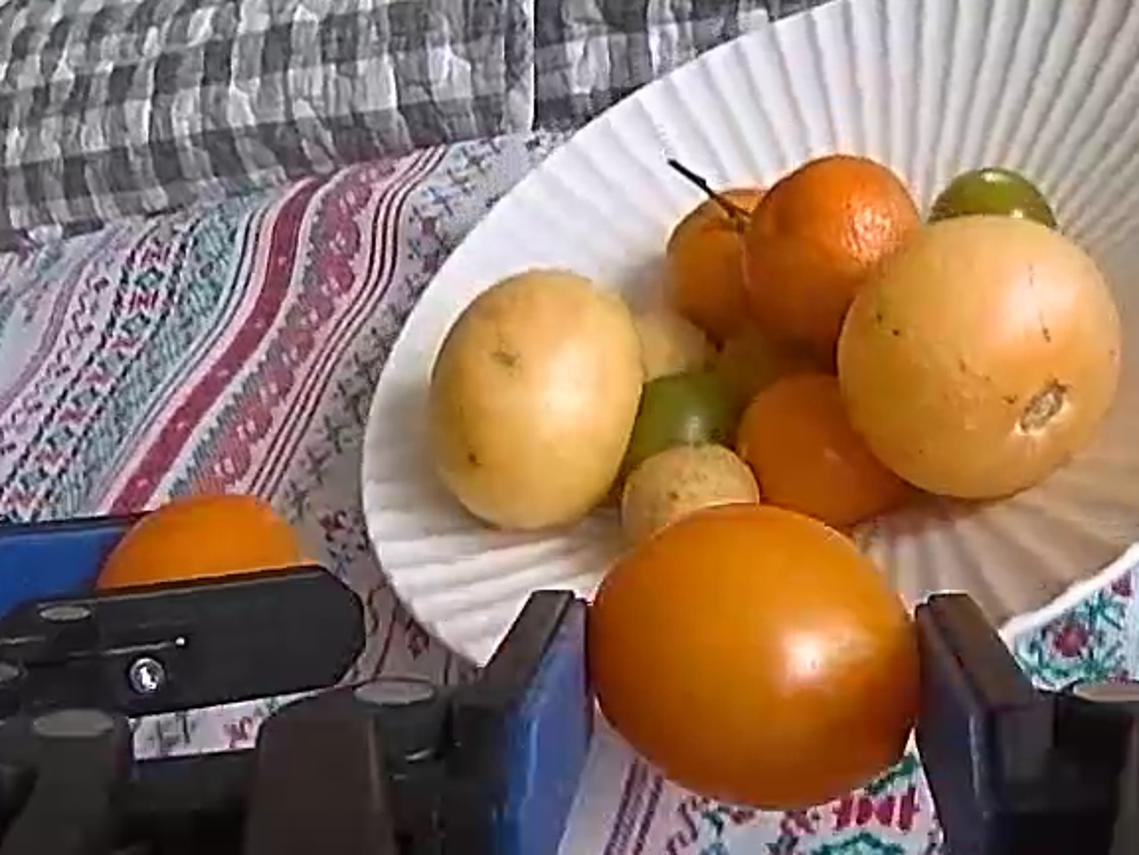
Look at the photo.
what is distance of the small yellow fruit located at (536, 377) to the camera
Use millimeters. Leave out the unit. 272
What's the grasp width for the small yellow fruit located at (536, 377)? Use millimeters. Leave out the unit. 40
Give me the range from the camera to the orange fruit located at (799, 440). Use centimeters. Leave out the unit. 27.1
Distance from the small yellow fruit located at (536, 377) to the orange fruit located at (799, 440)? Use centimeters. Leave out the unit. 5.0
